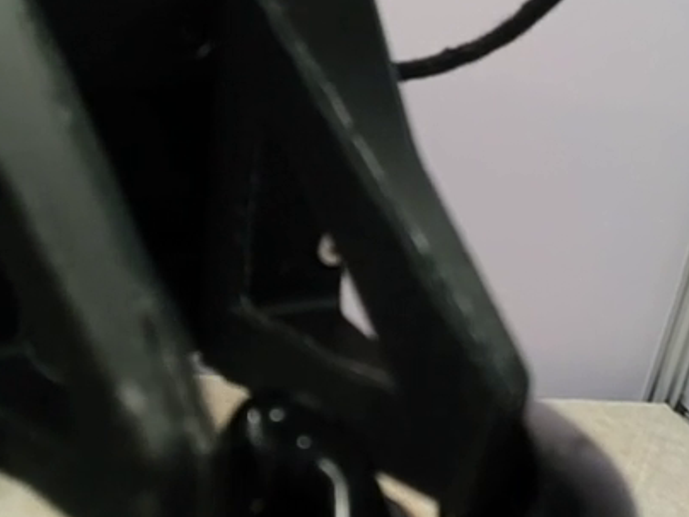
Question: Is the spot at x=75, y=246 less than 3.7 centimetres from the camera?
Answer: No

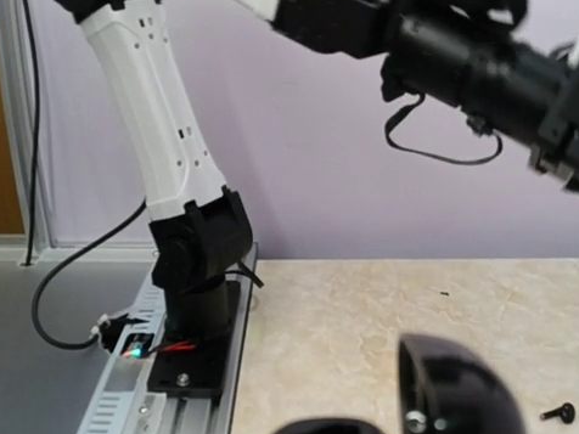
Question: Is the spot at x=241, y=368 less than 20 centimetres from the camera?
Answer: No

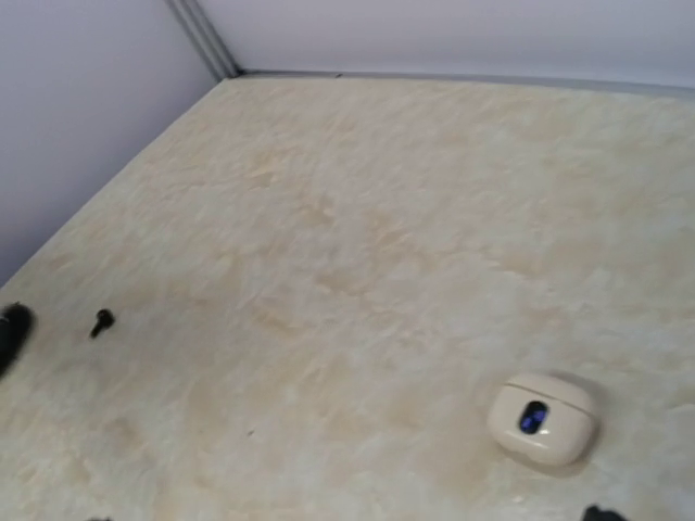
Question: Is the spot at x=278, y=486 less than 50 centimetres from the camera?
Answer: Yes

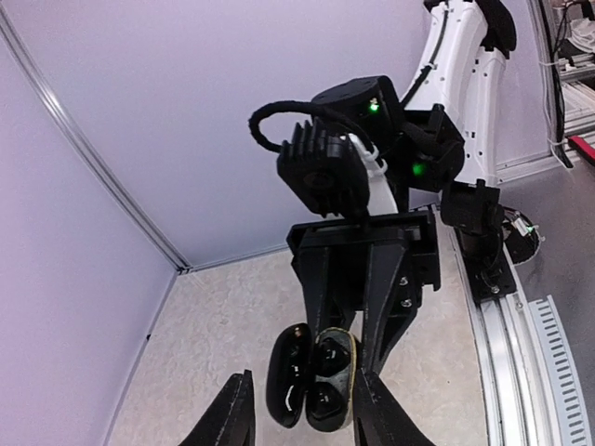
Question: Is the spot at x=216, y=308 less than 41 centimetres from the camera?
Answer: No

